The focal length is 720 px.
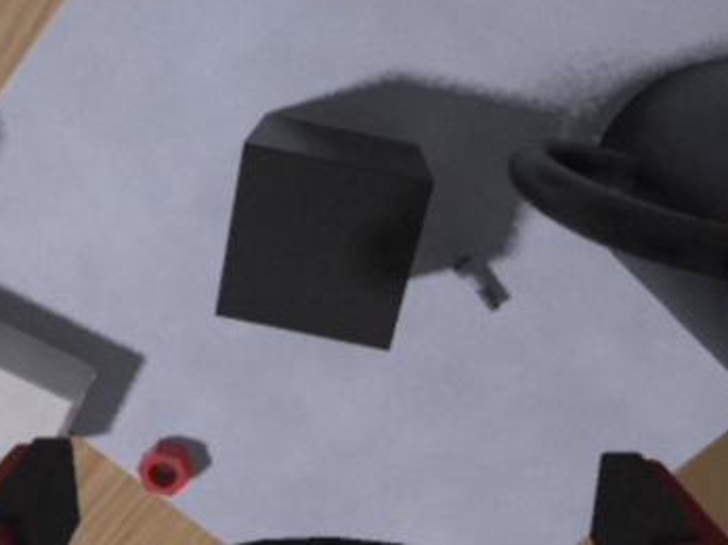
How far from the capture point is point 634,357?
23.9 cm

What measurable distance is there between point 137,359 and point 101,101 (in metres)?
0.086

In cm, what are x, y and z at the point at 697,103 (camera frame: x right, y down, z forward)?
(7.9, -4.0, 17.7)

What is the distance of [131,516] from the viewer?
26.3cm

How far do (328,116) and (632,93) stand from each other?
0.086 metres

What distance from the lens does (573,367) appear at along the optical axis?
0.787 feet

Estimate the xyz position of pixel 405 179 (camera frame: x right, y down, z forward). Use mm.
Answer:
(10, -22, 170)

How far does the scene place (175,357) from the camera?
238 mm

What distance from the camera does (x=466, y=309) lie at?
0.762ft

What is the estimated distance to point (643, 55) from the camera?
0.205 m

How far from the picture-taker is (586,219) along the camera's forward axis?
0.131 meters

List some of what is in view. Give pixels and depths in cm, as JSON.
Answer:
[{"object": "block", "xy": [324, 231], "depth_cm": 17.4}, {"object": "bolt", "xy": [475, 279], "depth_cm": 22.2}, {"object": "nut", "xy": [164, 478], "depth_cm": 25.1}]

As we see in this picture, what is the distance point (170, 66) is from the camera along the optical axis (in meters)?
0.204
